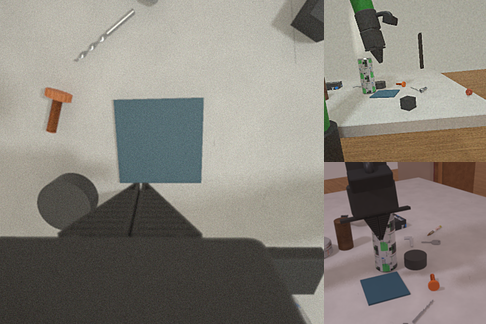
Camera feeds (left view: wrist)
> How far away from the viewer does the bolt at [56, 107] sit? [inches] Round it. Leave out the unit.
8
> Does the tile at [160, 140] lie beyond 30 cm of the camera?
No.
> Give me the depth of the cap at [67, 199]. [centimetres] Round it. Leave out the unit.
23
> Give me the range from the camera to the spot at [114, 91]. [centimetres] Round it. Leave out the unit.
22
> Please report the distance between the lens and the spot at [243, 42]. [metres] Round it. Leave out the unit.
0.20
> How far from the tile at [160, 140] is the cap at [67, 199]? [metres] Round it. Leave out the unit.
0.11
